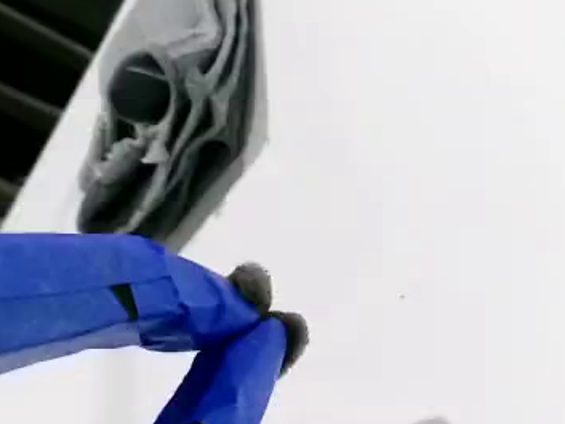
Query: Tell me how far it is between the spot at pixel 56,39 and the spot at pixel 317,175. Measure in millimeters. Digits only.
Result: 2018
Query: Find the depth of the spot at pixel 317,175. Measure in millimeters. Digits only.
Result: 241
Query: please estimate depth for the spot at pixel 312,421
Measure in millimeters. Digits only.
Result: 189
